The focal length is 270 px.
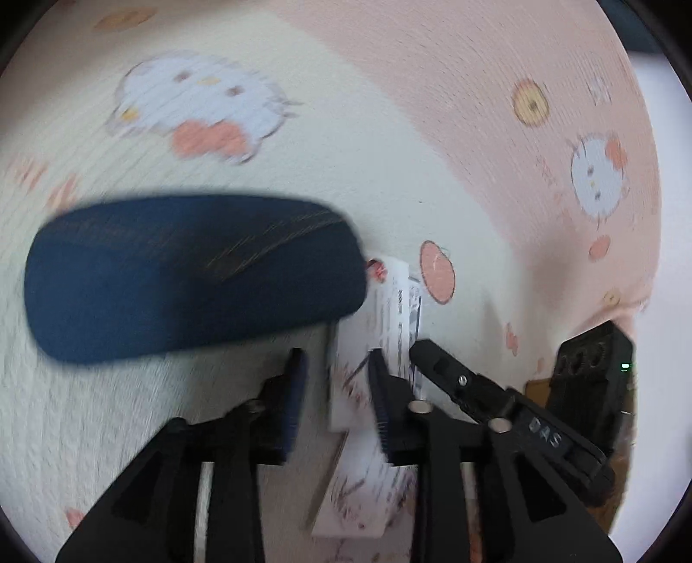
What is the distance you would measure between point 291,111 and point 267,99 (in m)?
0.022

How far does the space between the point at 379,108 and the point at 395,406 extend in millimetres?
268

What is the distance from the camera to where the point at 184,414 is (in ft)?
0.300

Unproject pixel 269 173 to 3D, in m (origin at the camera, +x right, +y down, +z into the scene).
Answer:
(-0.043, -0.069, 0.145)

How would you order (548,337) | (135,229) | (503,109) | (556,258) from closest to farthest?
1. (135,229)
2. (503,109)
3. (556,258)
4. (548,337)

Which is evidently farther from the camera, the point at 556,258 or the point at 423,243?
the point at 556,258

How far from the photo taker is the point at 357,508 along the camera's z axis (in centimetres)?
12.5

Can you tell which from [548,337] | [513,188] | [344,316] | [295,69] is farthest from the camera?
[548,337]

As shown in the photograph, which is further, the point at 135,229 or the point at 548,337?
the point at 548,337

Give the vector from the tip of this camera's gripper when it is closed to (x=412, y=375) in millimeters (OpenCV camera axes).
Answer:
(49, 25, 41)

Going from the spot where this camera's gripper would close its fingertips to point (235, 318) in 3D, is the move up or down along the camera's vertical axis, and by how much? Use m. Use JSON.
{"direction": "up", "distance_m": 0.024}

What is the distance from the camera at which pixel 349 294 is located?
0.122 m

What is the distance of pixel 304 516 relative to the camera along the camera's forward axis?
0.353 ft

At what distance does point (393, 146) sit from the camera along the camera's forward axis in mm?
227

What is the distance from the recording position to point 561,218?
31.4 cm

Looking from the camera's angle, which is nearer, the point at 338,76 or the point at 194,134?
the point at 194,134

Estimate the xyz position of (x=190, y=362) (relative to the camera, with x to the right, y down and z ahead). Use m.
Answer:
(-0.066, 0.032, 0.100)

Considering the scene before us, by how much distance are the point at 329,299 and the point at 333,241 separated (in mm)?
27

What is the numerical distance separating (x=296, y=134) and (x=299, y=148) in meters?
0.014

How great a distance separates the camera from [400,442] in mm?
70

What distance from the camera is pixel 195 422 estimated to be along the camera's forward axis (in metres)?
0.093

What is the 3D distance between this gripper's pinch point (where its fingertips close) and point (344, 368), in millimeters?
15

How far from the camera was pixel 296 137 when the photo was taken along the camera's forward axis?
0.163m

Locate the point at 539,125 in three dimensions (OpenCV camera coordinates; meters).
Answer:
(0.259, -0.213, 0.226)

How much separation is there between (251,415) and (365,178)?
0.586 feet

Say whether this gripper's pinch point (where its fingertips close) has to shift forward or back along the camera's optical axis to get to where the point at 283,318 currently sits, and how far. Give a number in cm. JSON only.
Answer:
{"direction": "back", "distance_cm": 3.2}

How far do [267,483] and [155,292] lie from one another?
0.339ft
